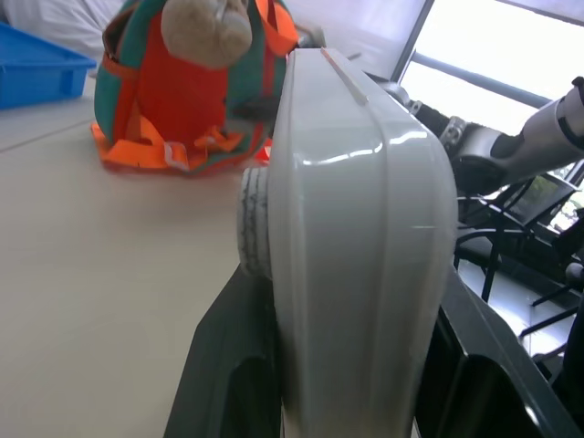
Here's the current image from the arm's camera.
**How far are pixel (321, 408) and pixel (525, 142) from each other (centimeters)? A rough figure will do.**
Roughly 40 centimeters in a straight line.

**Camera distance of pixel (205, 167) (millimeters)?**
About 395 millimeters from the camera.

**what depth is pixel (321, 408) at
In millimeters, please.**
About 64 millimeters.

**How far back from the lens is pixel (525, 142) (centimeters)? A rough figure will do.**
That's 37 centimeters.

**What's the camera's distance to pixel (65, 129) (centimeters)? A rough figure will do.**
Close to 37 centimeters.

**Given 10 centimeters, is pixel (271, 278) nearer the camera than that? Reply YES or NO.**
YES

